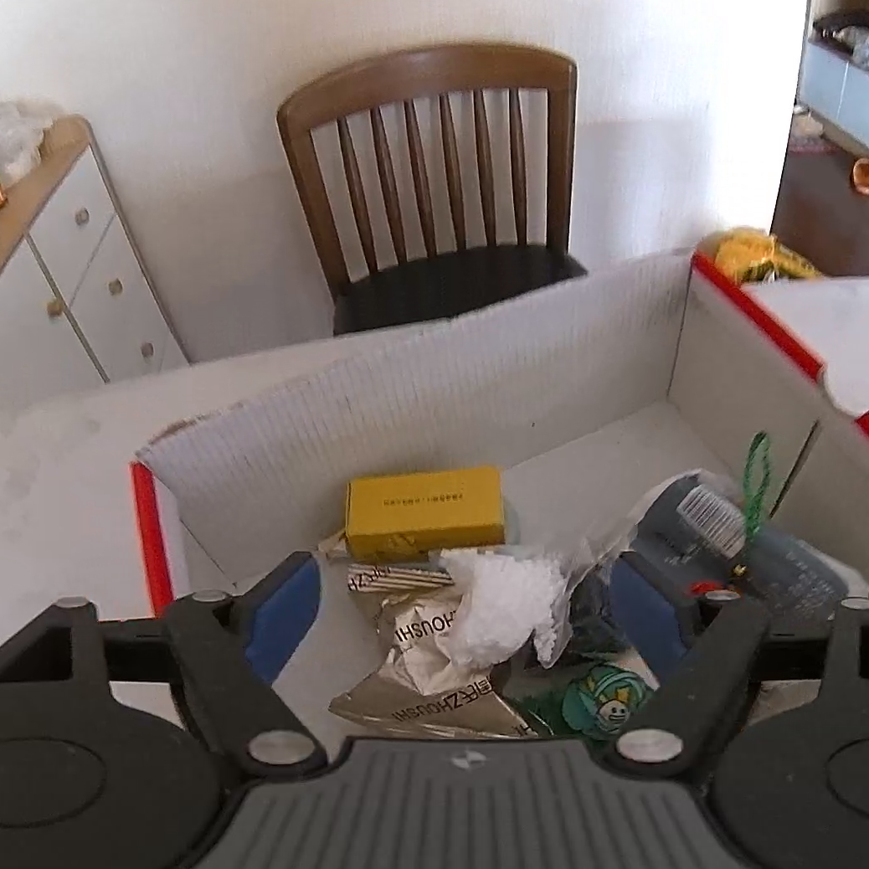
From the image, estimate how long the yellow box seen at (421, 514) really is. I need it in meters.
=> ~0.072 meters.
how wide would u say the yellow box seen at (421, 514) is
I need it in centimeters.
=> ~4.1 centimeters.
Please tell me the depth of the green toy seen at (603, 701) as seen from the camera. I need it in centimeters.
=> ~22.3 centimeters.
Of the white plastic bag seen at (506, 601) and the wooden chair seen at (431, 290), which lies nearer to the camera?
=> The white plastic bag.
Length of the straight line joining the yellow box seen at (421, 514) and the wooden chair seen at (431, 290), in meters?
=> ~0.758 meters.
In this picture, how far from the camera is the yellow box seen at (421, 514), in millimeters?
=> ~273 millimeters.
